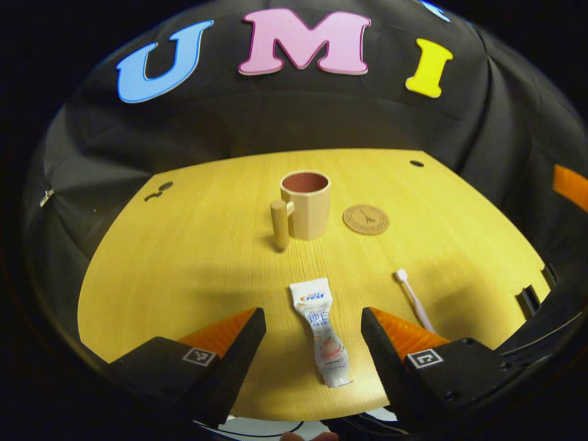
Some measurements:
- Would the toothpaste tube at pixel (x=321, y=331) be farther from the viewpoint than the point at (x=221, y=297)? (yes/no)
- no
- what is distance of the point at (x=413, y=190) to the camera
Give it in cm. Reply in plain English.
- The estimated depth of the point at (x=413, y=190) from the camera is 42.1 centimetres.
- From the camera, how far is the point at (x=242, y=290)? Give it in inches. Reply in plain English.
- Measured from the camera, the point at (x=242, y=290) is 10.0 inches away.
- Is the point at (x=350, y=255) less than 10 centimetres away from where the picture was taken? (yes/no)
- no
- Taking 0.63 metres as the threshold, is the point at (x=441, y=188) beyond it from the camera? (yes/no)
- no
